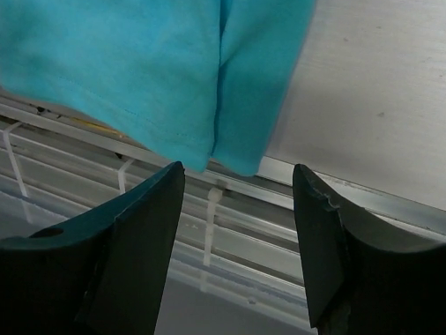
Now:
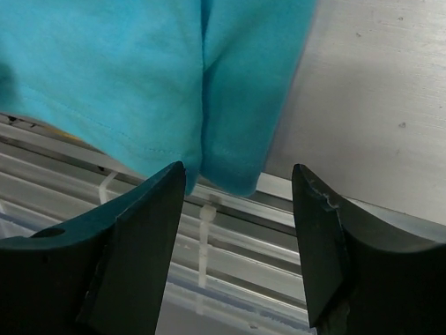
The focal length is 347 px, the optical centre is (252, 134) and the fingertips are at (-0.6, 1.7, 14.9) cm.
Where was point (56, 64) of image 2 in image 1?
[94, 59]
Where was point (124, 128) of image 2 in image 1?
[149, 114]
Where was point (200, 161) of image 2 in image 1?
[212, 145]
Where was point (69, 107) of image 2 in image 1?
[100, 96]
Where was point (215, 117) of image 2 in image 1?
[226, 107]
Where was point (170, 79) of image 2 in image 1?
[191, 73]
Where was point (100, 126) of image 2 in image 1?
[127, 113]
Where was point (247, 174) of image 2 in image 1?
[251, 157]
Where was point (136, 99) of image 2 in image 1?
[160, 89]
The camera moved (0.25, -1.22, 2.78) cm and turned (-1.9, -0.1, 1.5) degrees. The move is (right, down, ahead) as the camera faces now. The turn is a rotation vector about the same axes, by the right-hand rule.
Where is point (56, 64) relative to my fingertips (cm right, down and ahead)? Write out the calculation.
Same point in image 1: (94, 59)
Lens distortion: small
Without the rotation = (94, 59) rotated by (1.9, 0.1, -1.5) degrees = (91, 51)
Shift in x = 91 − 56 = 35 px
Pixels from centre = 91 − 252 = -161 px
Depth = (focal length × move right − pixels from centre × move ahead) / shift = (347 × 0.25 − (-161) × 2.78) / 35 = (86.75 − (-447.58)) / 35 = 534.33 / 35 = 15.3 cm
Right of the camera = (x − centre x) × depth / focal length = (56 − 252) × 15.3 / 347 = -8.6 cm
Down from the camera = (y − centre y) × depth / focal length = (64 − 134) × 15.3 / 347 = -3.1 cm
From the fingertips = (right, down, depth) − fingertips = (-8.6, -3.1, 15.3) − (-0.6, 1.7, 14.9) = (-8.0, -4.8, 0.4) cm
If I closed now, would that point be between the fingertips? no
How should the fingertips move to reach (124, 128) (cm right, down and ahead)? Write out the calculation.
Same point in image 1: (149, 114)
Lens distortion: small
Without the rotation = (149, 114) rotated by (1.9, 0.1, -1.5) degrees = (149, 105)
Shift in x = 149 − 124 = 25 px
Pixels from centre = 149 − 252 = -103 px
Depth = (focal length × move right − pixels from centre × move ahead) / shift = (347 × 0.25 − (-103) × 2.78) / 25 = (86.75 − (-286.34)) / 25 = 373.09 / 25 = 14.9 cm
Right of the camera = (x − centre x) × depth / focal length = (124 − 252) × 14.9 / 347 = -5.5 cm
Down from the camera = (y − centre y) × depth / focal length = (128 − 134) × 14.9 / 347 = -0.3 cm
From the fingertips = (right, down, depth) − fingertips = (-5.5, -0.3, 14.9) − (-0.6, 1.7, 14.9) = (-4.9, -2.0, 0.0) cm
If I closed now, would that point be between the fingertips? maybe
